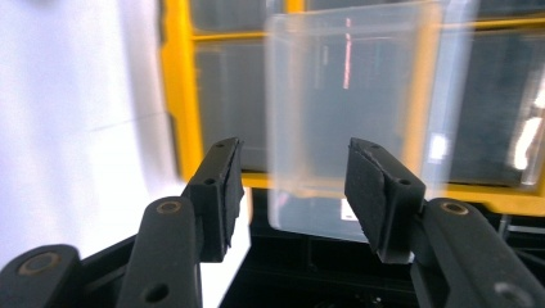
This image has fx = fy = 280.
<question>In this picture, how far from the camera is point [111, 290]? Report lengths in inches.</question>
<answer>2.5 in</answer>
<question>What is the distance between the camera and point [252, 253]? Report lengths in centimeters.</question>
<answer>132.7 cm</answer>
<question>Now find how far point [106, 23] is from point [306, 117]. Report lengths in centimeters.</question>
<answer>15.6 cm</answer>
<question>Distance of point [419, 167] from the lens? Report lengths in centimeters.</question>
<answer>22.4 cm</answer>
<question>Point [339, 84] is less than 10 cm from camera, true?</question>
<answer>no</answer>
